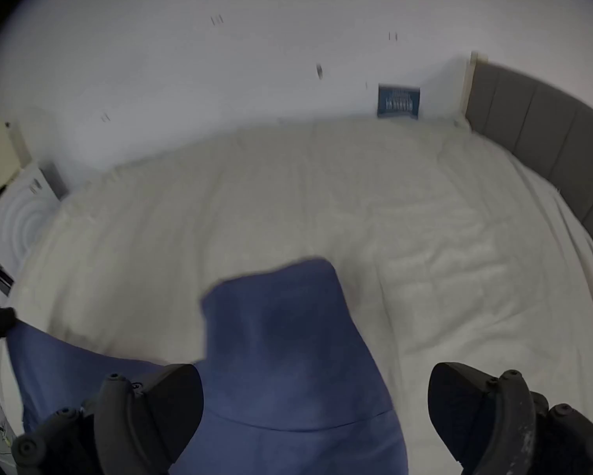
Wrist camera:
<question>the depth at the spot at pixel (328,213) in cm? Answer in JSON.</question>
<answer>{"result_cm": 31.9}</answer>
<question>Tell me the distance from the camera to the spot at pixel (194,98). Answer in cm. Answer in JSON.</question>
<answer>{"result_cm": 61.5}</answer>
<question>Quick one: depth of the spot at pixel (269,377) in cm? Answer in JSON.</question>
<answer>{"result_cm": 18.0}</answer>
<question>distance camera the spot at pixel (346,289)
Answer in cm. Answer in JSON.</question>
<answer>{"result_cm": 23.5}</answer>
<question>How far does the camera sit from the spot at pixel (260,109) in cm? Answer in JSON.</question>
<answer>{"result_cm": 66.5}</answer>
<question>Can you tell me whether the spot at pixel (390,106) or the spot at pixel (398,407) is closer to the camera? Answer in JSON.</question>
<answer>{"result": "spot at pixel (398,407)"}</answer>
